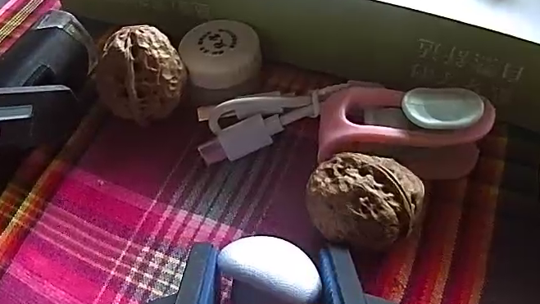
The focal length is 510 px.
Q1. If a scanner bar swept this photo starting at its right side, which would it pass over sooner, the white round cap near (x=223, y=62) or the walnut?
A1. the walnut

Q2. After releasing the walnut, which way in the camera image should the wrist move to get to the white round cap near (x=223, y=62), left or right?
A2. left

